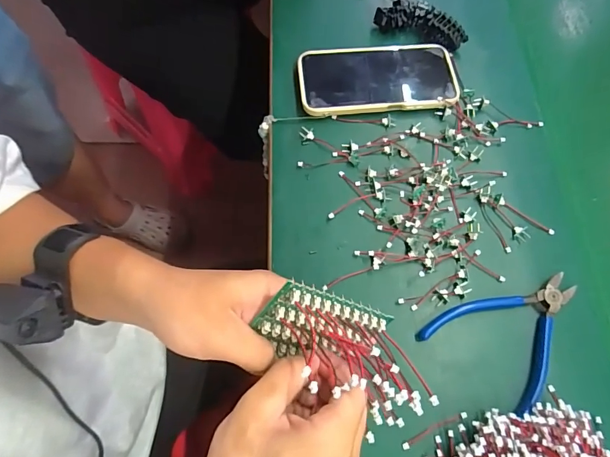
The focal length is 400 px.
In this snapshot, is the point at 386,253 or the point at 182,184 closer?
the point at 386,253

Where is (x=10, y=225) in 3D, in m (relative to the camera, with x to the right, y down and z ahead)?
(-0.234, -0.003, 0.336)

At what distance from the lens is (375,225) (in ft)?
1.27

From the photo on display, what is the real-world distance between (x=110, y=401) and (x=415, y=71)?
0.47 metres

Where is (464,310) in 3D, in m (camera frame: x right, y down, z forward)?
(0.143, 0.073, 0.358)

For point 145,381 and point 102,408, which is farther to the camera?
point 145,381

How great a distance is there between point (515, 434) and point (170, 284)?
274mm

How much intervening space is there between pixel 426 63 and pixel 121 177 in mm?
1094

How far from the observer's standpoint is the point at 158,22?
584 mm

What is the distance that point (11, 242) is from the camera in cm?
33.6

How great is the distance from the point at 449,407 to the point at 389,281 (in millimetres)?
114

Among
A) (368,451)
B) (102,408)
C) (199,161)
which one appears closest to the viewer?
(368,451)

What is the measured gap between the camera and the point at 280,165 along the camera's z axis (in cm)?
41.1

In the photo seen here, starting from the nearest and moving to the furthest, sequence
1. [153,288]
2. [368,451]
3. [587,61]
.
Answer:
[153,288]
[368,451]
[587,61]

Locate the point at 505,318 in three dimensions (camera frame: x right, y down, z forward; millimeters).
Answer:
(183, 81, 364)

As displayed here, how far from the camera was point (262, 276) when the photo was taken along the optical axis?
0.888 ft

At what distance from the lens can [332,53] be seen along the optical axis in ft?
1.45

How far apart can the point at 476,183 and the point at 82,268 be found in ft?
1.16

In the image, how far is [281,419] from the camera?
23.6 centimetres

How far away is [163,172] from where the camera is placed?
127.5cm

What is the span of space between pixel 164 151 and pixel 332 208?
2.591 ft

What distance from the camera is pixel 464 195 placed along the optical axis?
0.40m

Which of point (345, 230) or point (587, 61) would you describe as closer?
point (345, 230)
